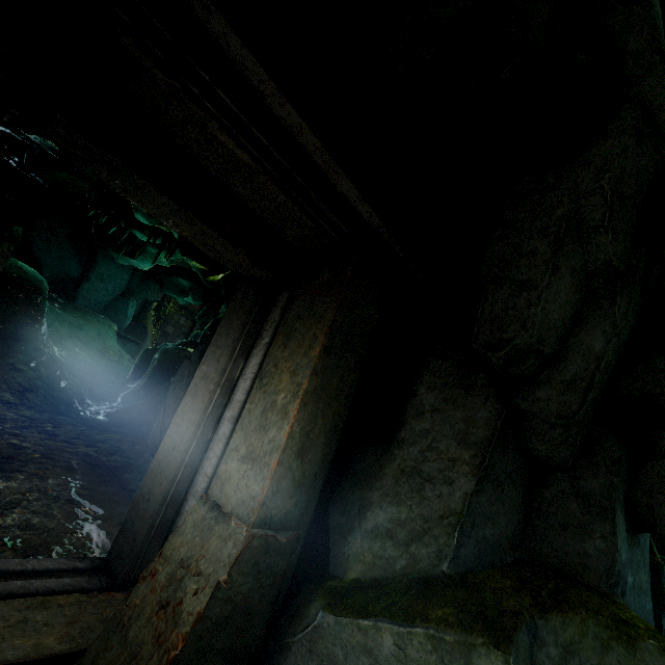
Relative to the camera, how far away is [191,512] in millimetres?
2561

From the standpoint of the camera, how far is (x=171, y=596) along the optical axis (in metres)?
2.12

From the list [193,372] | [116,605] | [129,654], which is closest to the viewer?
[129,654]

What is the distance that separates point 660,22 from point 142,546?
23.3 feet

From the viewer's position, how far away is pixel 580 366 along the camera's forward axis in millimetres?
2834

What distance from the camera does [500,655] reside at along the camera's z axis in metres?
2.01

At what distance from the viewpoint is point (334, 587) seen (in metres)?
2.60

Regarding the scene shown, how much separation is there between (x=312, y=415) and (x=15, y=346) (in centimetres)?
1286

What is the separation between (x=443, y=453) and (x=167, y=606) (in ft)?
7.76

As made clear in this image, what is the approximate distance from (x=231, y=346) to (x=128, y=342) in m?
26.0

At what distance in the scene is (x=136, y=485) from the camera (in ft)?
18.2

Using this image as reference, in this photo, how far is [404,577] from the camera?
2.57m

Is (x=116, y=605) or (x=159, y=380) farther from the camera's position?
(x=159, y=380)

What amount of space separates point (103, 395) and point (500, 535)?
1496 cm

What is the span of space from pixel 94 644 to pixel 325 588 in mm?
1560

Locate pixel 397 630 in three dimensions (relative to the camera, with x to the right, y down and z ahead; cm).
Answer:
(42, 194, 216)

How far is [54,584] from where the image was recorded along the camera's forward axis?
2.75 meters

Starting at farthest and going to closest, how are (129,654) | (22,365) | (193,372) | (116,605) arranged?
(22,365) > (193,372) > (116,605) > (129,654)

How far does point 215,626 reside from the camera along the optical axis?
2.02m

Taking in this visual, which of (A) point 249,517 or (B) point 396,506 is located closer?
(A) point 249,517

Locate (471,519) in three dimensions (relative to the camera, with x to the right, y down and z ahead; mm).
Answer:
(1144, 1538, 2742)

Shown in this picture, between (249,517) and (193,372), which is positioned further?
(193,372)

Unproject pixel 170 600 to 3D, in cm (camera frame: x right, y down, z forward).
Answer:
(-103, 170, 211)
